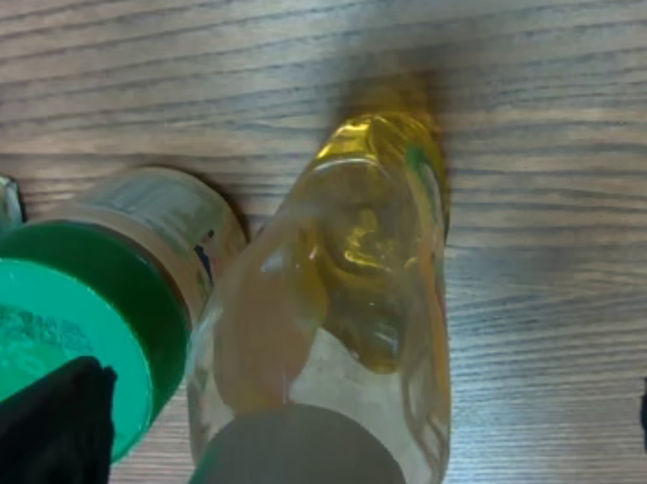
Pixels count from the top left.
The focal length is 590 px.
Query: In this frame rotated by 180 degrees, is the yellow bottle seen at (344, 287) to the left or right of the green-lidded jar seen at (31, 342)?
Result: Left.
Query: From the camera's view, does putting your hand on the right side of the green-lidded jar seen at (31, 342) and pushing move the green-lidded jar seen at (31, 342) toward the yellow bottle seen at (344, 287)?
Result: No.
